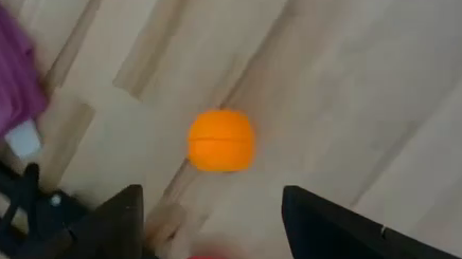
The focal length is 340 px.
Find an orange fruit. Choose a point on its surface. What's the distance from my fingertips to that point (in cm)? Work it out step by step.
Where the fingertips would meet: at (214, 204), depth: about 11.0 cm
Orange fruit: at (219, 141), depth: about 25.0 cm
Ahead = object depth - fingertip depth = 25.0 - 11.0 = 14.0 cm
Right of the fingertips: about 1.7 cm
Down from the fingertips: about -2.2 cm
Total distance = sqrt(ahead^2 + right^2 + down^2) = sqrt(14.0^2 + 1.7^2 + (-2.2)^2) = 14.3 cm
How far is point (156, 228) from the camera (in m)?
0.327
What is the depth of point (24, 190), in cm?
33.5
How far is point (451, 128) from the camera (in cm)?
25.9
